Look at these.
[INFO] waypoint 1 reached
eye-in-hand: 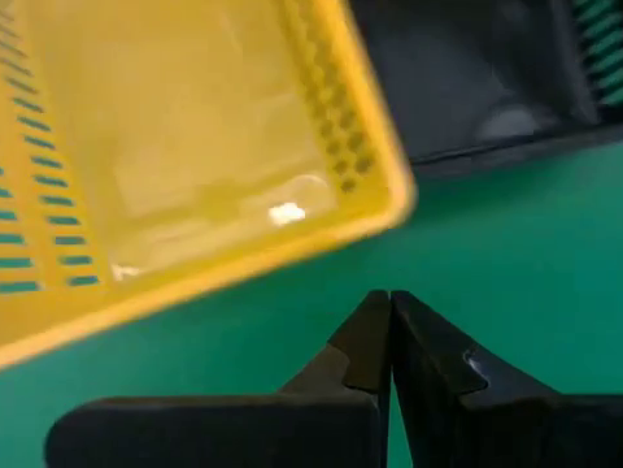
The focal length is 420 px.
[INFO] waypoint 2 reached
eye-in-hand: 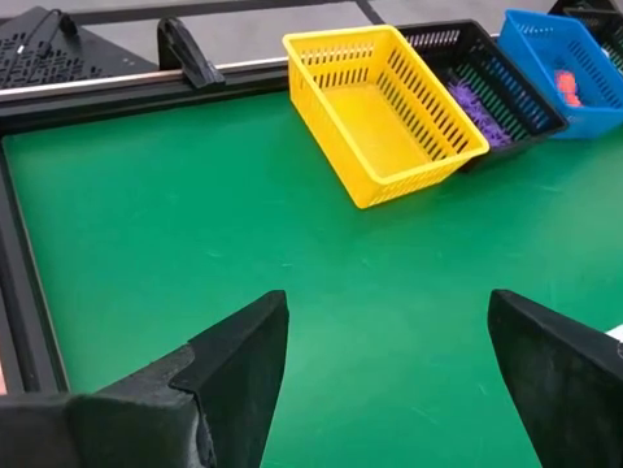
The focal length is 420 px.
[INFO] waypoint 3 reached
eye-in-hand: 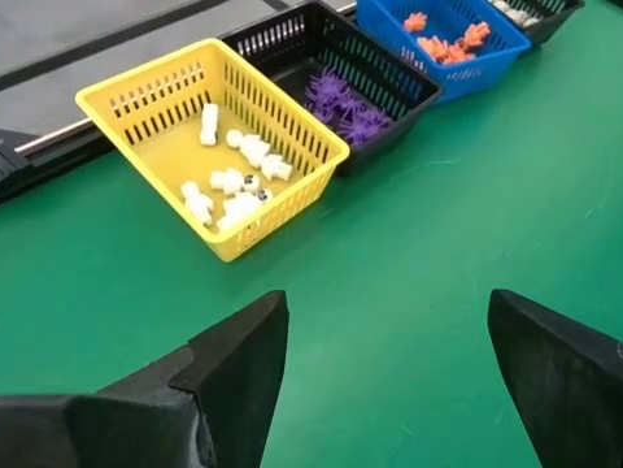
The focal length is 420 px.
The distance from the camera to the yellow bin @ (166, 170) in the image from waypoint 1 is 15.9 cm.
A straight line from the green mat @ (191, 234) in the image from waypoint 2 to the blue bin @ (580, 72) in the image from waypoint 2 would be 46.6 cm long.
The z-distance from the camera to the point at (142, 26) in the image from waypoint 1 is 16.5 cm.
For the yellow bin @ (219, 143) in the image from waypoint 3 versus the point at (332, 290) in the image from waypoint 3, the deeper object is the yellow bin @ (219, 143) in the image from waypoint 3.
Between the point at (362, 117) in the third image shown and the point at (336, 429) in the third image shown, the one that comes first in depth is the point at (336, 429) in the third image shown.
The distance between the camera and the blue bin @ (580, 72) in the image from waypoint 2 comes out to 45.8 cm.
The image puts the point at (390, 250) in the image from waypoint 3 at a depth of 30.6 cm.
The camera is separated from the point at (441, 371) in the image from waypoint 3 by 26.1 cm.
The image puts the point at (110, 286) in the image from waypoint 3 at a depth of 27.5 cm.
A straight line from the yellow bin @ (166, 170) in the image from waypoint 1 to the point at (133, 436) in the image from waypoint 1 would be 13.4 cm long.
